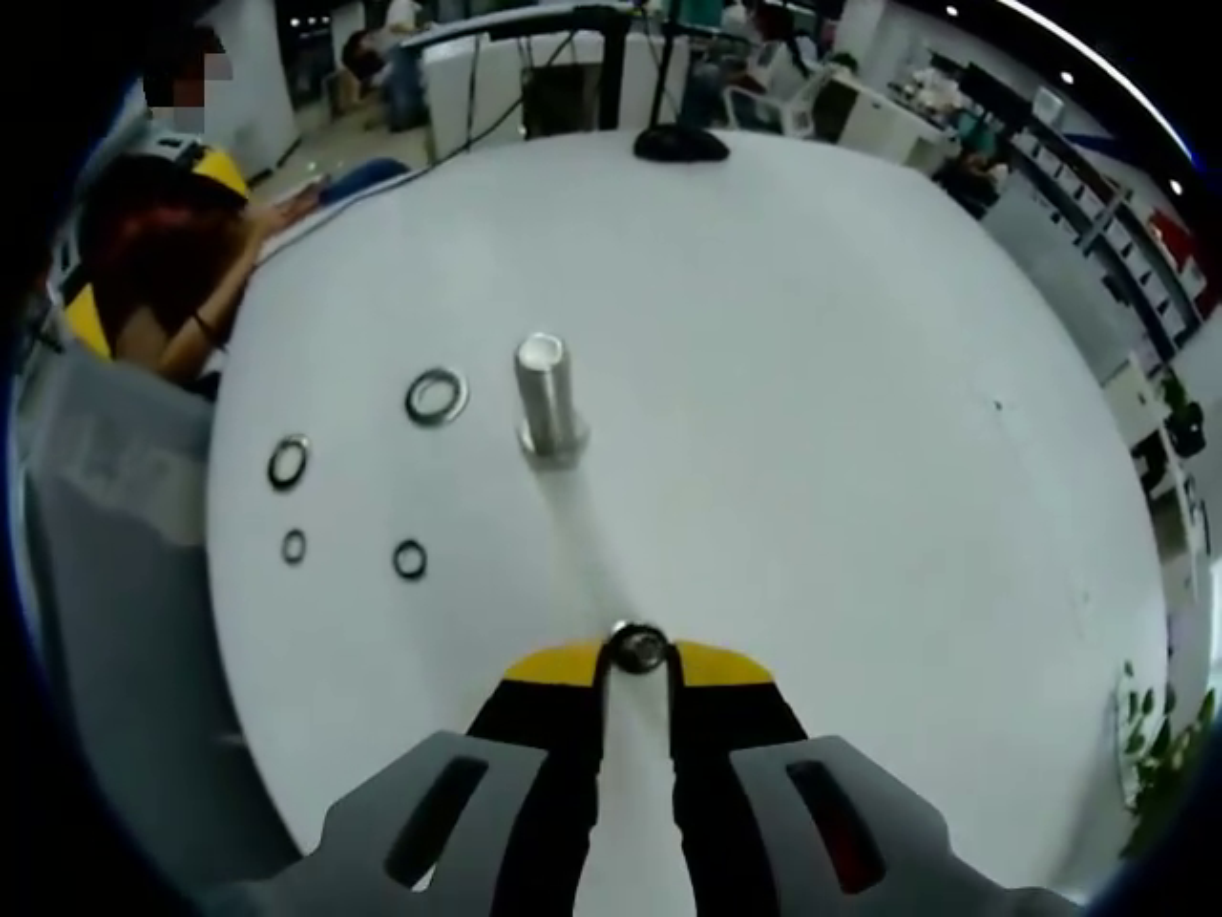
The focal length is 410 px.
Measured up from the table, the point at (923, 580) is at 0.0 cm.
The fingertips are 3.4 cm off the table.
